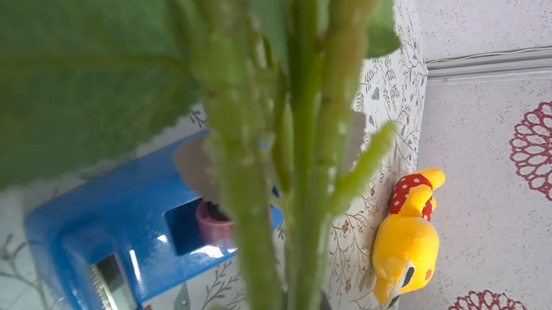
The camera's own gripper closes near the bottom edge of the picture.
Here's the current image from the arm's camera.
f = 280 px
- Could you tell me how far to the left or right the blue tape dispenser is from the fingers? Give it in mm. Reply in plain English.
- Around 71 mm to the left.
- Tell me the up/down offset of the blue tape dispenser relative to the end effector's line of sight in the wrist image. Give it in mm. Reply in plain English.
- Target offset 10 mm up.
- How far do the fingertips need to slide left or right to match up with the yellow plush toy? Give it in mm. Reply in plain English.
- About 134 mm to the right.
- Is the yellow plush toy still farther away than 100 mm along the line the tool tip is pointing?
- Yes.
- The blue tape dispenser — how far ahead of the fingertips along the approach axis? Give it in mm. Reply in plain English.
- About 18 mm along the axis.
